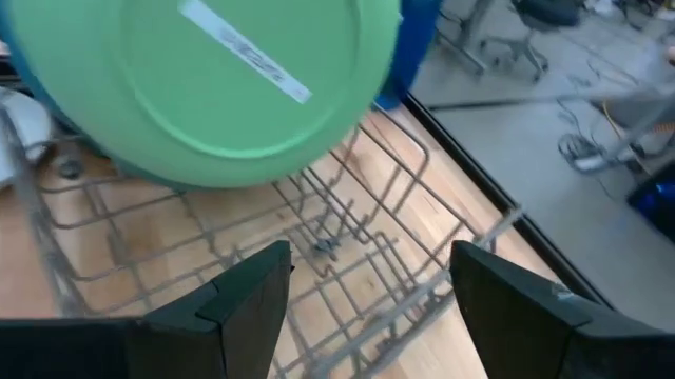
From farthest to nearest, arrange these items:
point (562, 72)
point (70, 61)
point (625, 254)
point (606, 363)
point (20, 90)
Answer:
point (562, 72), point (625, 254), point (20, 90), point (70, 61), point (606, 363)

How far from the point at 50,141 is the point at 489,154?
7.175 ft

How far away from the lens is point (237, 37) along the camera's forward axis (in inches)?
7.99

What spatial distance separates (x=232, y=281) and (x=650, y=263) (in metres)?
2.38

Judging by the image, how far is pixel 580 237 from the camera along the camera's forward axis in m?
1.79

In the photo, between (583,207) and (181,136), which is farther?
(583,207)

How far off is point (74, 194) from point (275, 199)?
0.22 meters

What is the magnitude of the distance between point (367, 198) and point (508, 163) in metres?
1.95

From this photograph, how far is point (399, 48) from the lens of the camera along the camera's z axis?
21.45 inches

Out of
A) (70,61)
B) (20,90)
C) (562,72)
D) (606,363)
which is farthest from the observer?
(562,72)

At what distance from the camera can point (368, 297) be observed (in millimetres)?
369

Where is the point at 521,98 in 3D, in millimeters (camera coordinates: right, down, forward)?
(1516, -781, 2813)

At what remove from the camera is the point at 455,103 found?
2.50m

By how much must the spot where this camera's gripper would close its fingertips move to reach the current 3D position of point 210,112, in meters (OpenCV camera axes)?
(-0.095, -0.071, 0.113)

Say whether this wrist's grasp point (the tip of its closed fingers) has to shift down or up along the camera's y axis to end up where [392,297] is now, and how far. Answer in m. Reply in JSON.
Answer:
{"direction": "down", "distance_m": 0.099}

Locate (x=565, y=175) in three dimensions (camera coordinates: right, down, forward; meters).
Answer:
(1.454, -0.108, 2.167)

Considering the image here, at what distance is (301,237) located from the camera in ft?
1.31

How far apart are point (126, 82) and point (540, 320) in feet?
0.72

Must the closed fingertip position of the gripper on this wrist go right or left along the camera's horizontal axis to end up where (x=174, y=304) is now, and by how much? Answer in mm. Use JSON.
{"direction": "left", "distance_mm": 42}

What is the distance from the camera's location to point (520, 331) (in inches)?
2.79

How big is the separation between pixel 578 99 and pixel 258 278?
3823 mm

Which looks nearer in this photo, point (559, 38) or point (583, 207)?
point (583, 207)

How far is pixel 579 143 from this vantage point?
2468mm

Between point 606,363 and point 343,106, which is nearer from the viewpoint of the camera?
point 606,363

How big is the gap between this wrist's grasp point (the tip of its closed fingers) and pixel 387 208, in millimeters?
344

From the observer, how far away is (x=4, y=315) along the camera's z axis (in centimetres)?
27.7

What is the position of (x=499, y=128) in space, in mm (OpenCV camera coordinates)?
(1133, -448, 2399)
